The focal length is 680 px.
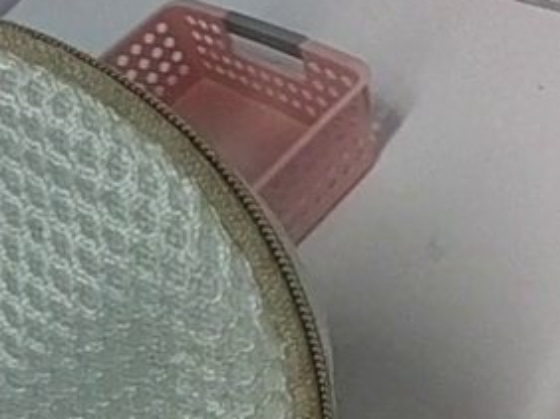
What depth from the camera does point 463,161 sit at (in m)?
0.470

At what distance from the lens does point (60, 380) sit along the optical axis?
0.321 ft

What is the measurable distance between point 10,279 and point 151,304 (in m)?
0.024

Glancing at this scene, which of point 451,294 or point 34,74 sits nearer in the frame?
point 34,74

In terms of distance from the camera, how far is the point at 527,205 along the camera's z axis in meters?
0.437

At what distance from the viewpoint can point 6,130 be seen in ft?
0.321

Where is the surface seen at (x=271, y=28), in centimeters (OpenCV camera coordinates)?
(-0.3, -12.8, 47.6)

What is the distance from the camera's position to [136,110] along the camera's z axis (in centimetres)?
9.6

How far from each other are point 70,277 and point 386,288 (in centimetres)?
34.3

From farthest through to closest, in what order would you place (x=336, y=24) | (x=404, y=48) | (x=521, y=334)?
(x=336, y=24), (x=404, y=48), (x=521, y=334)

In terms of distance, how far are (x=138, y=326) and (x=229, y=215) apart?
0.021 m

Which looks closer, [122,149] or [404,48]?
[122,149]

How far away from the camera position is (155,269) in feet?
0.307

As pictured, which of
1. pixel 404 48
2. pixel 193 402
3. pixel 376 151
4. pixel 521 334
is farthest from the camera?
pixel 404 48

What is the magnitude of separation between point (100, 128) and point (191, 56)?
19.14 inches

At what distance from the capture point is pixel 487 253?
16.59 inches

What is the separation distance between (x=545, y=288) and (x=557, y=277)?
1.2cm

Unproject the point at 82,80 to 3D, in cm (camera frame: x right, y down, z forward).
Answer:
(-2.9, -2.0, 9.7)

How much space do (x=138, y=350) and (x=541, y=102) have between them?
0.461m

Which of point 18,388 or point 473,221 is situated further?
point 473,221

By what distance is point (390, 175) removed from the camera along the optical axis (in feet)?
1.569

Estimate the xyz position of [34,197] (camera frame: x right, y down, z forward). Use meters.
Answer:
(-0.037, -0.002, 0.098)

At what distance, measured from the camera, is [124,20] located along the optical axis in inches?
27.47
